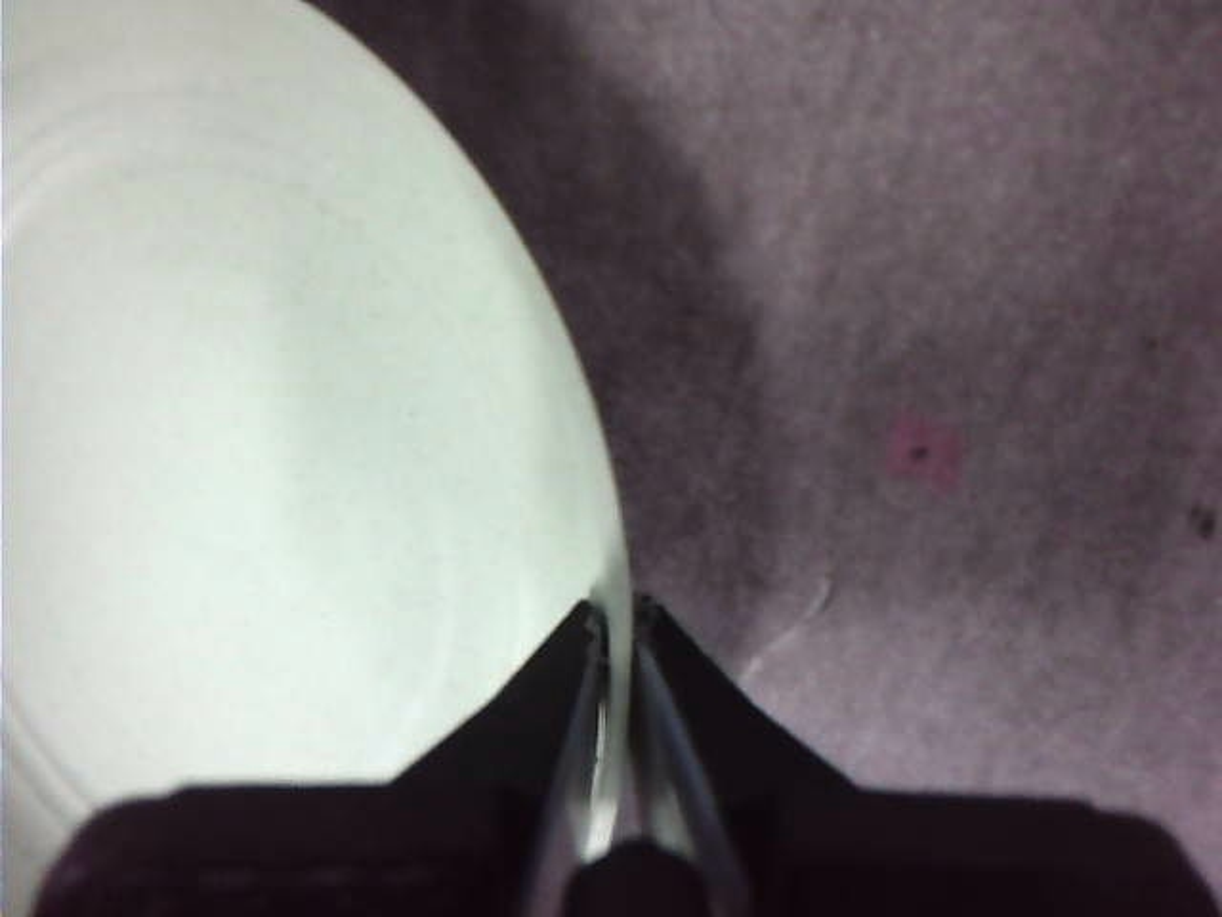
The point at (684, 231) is 0.0 centimeters above the floor.
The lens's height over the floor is 13.7 centimeters.
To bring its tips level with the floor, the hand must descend 1.5 centimeters.
